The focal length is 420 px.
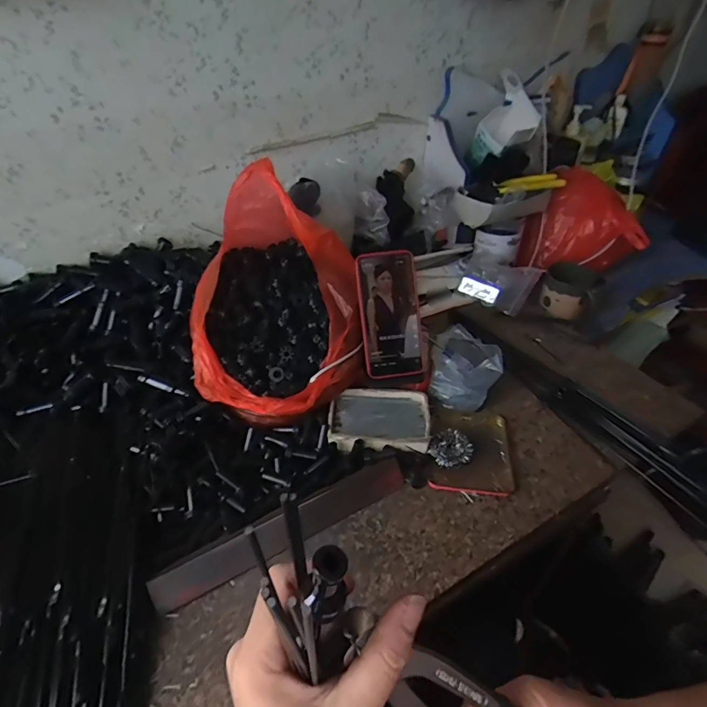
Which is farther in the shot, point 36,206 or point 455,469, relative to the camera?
point 36,206

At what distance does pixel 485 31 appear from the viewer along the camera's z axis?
78.5 centimetres

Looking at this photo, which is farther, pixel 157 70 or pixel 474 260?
pixel 474 260

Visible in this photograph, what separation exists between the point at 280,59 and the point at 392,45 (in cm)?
21.4

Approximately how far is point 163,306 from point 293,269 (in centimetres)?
20.1

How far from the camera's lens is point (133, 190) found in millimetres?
677

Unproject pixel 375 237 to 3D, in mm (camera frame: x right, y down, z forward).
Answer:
(42, -219, 796)

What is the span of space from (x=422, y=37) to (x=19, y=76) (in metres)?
0.627

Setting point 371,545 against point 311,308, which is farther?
point 311,308

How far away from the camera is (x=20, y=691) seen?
33.6cm

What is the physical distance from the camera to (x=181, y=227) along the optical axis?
2.437ft

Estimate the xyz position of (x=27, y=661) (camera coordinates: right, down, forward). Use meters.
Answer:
(-0.270, 0.256, 0.350)

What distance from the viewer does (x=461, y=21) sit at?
77.0cm

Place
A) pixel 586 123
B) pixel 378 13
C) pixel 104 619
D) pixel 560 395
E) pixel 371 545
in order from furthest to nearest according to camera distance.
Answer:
pixel 586 123, pixel 378 13, pixel 560 395, pixel 371 545, pixel 104 619

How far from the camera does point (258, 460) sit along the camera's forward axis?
0.514 meters

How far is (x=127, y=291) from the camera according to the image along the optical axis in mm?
660

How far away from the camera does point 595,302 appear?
30.01 inches

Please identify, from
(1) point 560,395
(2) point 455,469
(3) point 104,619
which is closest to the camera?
(3) point 104,619

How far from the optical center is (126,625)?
0.383 m

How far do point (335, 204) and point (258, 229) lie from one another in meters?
0.192

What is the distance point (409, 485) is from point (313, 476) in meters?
0.117

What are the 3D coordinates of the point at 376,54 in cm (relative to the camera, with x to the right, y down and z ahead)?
(4.1, -52.5, 73.9)

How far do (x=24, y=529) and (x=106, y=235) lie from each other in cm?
46.3
